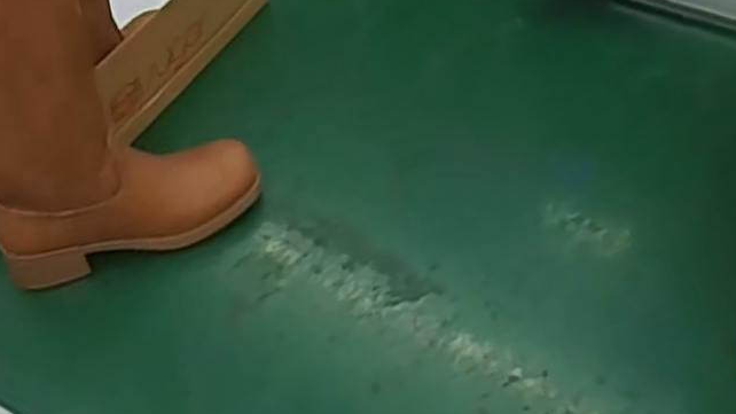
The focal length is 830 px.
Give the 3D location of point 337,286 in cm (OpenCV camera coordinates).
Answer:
(-3.1, 7.7, 82.1)

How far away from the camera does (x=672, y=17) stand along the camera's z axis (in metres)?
1.06

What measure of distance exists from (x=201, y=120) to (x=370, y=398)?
44.0 centimetres

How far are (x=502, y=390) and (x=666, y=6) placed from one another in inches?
23.12

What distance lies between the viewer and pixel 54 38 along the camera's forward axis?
2.162 ft

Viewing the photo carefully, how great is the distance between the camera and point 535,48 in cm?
108.5

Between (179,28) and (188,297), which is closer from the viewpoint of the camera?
(188,297)

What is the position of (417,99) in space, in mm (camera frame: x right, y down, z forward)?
(62, -138, 1048)

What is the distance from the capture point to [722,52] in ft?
3.39

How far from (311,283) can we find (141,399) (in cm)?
19.3

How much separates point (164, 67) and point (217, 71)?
0.11 m

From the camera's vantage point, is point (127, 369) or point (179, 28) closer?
point (127, 369)

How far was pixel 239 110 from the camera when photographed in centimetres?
102.5

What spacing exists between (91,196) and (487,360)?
1.288 ft

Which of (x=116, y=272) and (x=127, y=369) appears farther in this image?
(x=116, y=272)

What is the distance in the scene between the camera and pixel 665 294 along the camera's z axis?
827mm

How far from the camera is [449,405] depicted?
729mm

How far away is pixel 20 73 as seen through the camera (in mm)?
659

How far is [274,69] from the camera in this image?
1051 mm

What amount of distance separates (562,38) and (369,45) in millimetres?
254

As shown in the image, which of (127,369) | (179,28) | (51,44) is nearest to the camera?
(51,44)

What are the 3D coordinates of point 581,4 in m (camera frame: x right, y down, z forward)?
(0.281, -0.270, 1.099)

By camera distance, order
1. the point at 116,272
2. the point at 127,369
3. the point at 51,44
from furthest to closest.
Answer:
the point at 116,272 > the point at 127,369 > the point at 51,44
